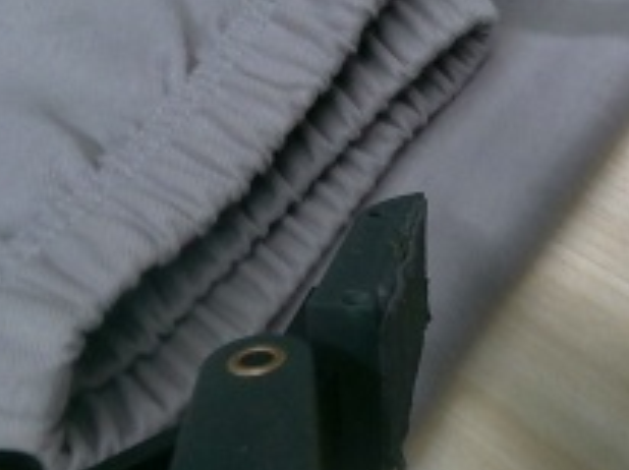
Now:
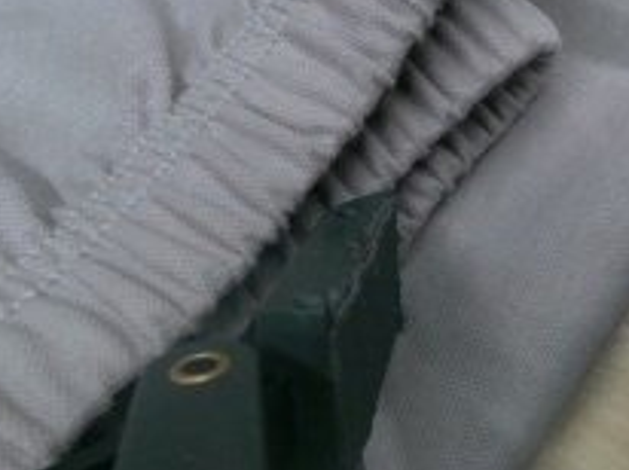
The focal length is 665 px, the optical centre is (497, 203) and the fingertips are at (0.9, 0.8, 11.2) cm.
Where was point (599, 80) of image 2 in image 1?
[534, 46]
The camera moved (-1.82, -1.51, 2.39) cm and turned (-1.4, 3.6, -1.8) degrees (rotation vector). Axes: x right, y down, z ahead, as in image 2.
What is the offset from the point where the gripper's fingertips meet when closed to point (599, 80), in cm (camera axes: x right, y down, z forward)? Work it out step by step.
In image 1: (534, 46)
Lens distortion: small
Without the rotation = (534, 46) rotated by (1.4, -3.6, 1.8) degrees = (497, 30)
Disparity in x = 497 - 599 = -102 px
Pixels from centre = 497 - 497 = 0 px
Depth = (focal length · move right - pixels from centre · move ahead) / disparity = (665 · (-1.82) - 0 · 2.39) / (-102) = (-1210.3 - 0) / (-102) = -1210.3 / (-102) = 11.9 cm
Right of the camera = (x - centre x) · depth / focal length = (599 - 497) · 11.9 / 665 = 1.8 cm
Down from the camera = (y - centre y) · depth / focal length = (80 - 203) · 11.9 / 665 = -2.2 cm
Offset = (right, down, depth) - fingertips = (1.8, -2.2, 11.9) - (0.9, 0.8, 11.2) = (0.9, -3.0, 0.7) cm
Would the fingertips close on that exact spot? no
